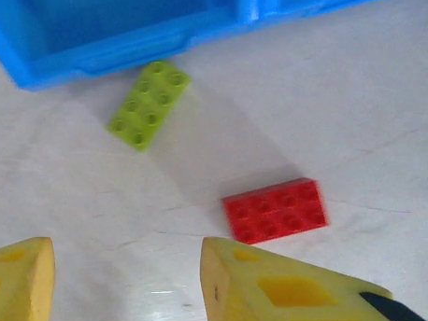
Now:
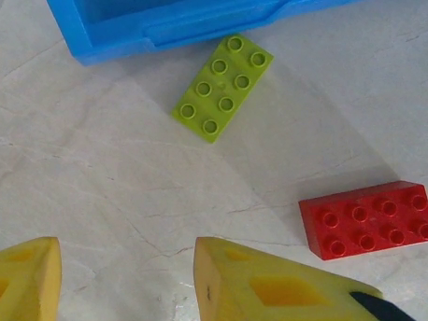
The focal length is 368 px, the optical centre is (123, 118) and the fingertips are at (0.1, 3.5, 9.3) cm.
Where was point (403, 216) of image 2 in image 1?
[301, 207]
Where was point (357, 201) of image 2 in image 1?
[264, 196]
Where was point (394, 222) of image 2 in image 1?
[294, 213]
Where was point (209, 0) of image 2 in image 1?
[125, 37]
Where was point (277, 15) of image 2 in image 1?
[189, 45]
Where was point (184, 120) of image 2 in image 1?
[118, 134]
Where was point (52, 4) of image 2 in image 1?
out of view
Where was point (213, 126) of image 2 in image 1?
[140, 138]
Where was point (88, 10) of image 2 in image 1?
[32, 49]
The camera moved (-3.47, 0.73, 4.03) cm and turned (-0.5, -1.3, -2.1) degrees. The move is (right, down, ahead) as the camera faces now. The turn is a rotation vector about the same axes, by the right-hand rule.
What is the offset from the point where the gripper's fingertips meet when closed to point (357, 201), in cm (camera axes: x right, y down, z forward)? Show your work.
In image 1: (264, 196)
Lens distortion: small
Without the rotation = (264, 196) rotated by (0.5, 1.3, 2.1) degrees = (270, 199)
Shift in x = 270 - 357 = -87 px
Pixels from centre = 270 - 123 = 147 px
Depth = (focal length * move right - pixels from centre * move ahead) / shift = (368 * (-3.47) - 147 * 4.03) / (-87) = (-1276.96 - 592.41) / (-87) = -1869.37 / (-87) = 21.5 cm
Right of the camera = (x - centre x) * depth / focal length = (357 - 123) * 21.5 / 368 = 13.7 cm
Down from the camera = (y - centre y) * depth / focal length = (201 - 118) * 21.5 / 368 = 4.8 cm
Offset = (right, down, depth) - fingertips = (13.7, 4.8, 21.5) - (0.1, 3.5, 9.3) = (13.6, 1.3, 12.2) cm
If I closed now, would that point be between the fingertips? no
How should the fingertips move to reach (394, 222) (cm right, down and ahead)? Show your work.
In image 1: (294, 213)
Lens distortion: small
Without the rotation = (294, 213) rotated by (0.5, 1.3, 2.1) degrees = (300, 217)
Shift in x = 300 - 394 = -94 px
Pixels from centre = 300 - 123 = 177 px
Depth = (focal length * move right - pixels from centre * move ahead) / shift = (368 * (-3.47) - 177 * 4.03) / (-94) = (-1276.96 - 713.31) / (-94) = -1990.27 / (-94) = 21.2 cm
Right of the camera: about 15.8 cm
Down from the camera: about 6.1 cm
Offset = (right, down, depth) - fingertips = (15.8, 6.1, 21.2) - (0.1, 3.5, 9.3) = (15.7, 2.6, 11.9) cm
If I closed now, would that point be between the fingertips? no
